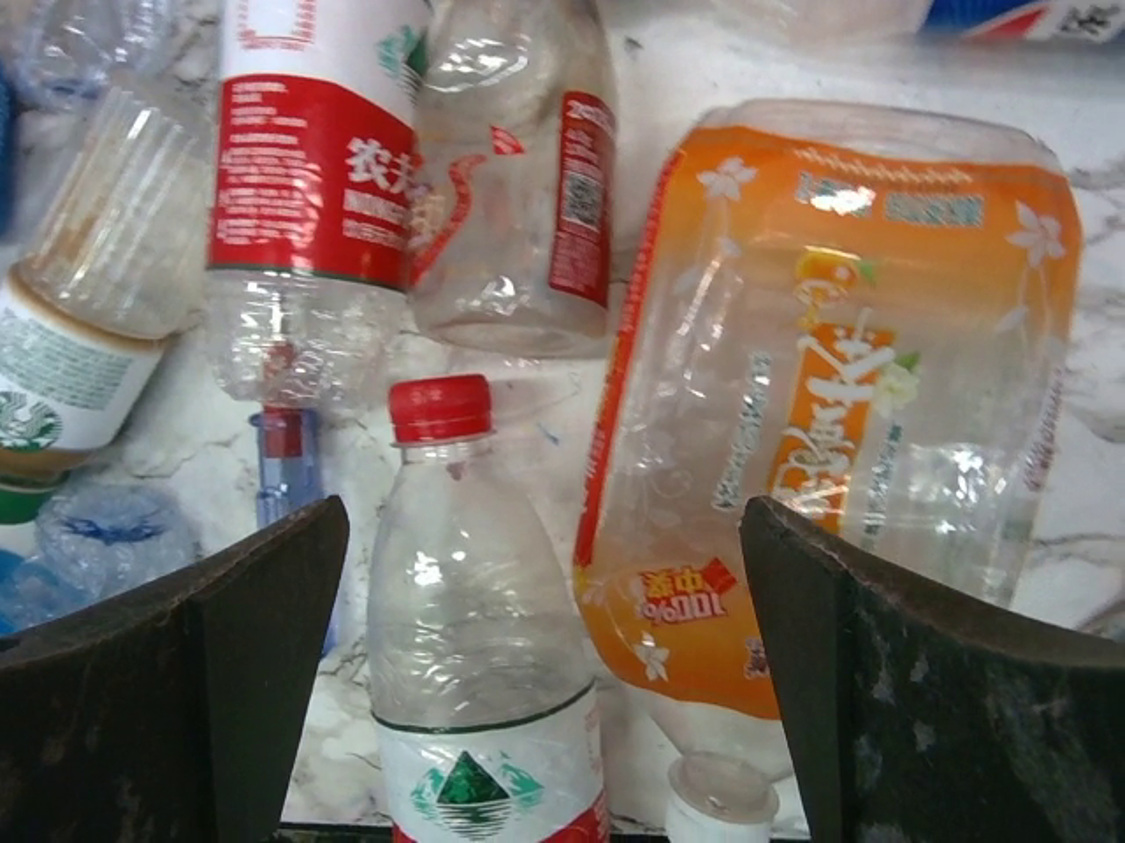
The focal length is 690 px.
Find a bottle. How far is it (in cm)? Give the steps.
Position in the image: (517, 127)
Edges: (416, 172), (610, 181)
Span in pixels = √((610 - 416)² + (181 - 172)²) = 194 px
Physical span ≈ 5.5 cm
Distance from the camera = focal length × physical span / span in pixels = 690 × 5.5 / 194 = 19.6 cm
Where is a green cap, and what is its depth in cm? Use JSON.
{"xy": [25, 496], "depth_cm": 25.3}
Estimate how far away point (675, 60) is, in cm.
22.4
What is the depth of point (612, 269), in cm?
23.2
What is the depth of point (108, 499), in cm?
26.6
